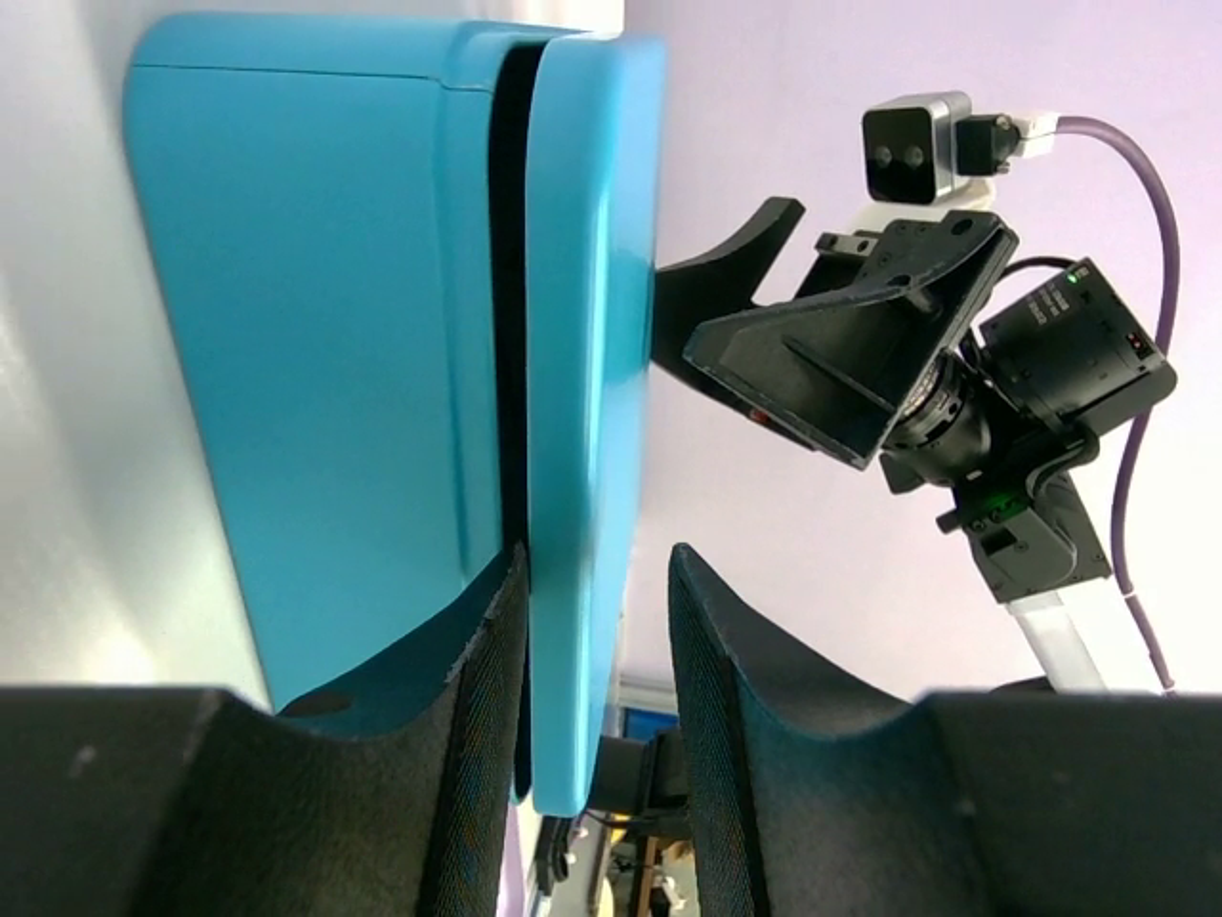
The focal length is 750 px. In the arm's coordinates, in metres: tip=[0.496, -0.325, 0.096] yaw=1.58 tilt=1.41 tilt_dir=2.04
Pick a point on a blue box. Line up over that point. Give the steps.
Blue box: pixel (316, 363)
Spot straight below the gripper: (595, 554)
Offset right in the picture ≈ -0.012 m
Offset up in the picture ≈ 0.040 m
Picture right, in the arm's axes = (cos(yaw), sin(yaw)) = (cos(1.58), sin(1.58)) = (-0.009, 1.000)
Picture up, in the arm's axes = (-sin(yaw), cos(yaw)) = (-1.000, -0.009)
Move = offset right · picture right + offset up · picture up = -0.012 · (-0.009, 1.000) + 0.040 · (-1.000, -0.009) = (-0.040, -0.012) m
Goal = tip + move = (0.496, -0.325) + (-0.040, -0.012) = (0.456, -0.337) m
Length of the move = √((-0.040)² + (-0.012)²) = 0.042 m
Lined up already (within 0.02 m)? 0.042 ≥ 0.02, so no
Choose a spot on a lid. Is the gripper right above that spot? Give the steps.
Lid: pixel (590, 287)
Spot straight below the gripper: (595, 554)
Offset right in the picture ≈ -0.010 m
Offset up in the picture ≈ 0.055 m
Picture right, in the arm's axes = (cos(yaw), sin(yaw)) = (cos(1.58), sin(1.58)) = (-0.009, 1.000)
Picture up, in the arm's axes = (-sin(yaw), cos(yaw)) = (-1.000, -0.009)
Move = offset right · picture right + offset up · picture up = -0.010 · (-0.009, 1.000) + 0.055 · (-1.000, -0.009) = (-0.055, -0.010) m
Goal = tip + move = (0.496, -0.325) + (-0.055, -0.010) = (0.441, -0.335) m
Length of the move = √((-0.055)² + (-0.010)²) = 0.056 m
Lined up (within 0.02 m)? 0.056 ≥ 0.02, so no
